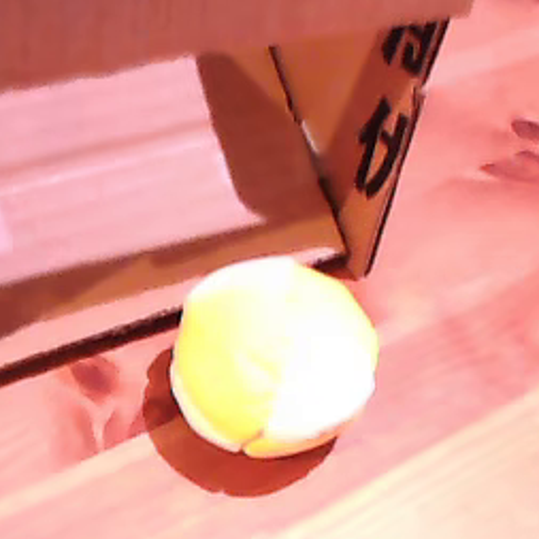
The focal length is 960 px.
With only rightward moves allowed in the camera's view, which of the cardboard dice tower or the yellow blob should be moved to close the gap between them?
the cardboard dice tower
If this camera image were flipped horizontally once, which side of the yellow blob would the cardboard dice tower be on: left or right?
right
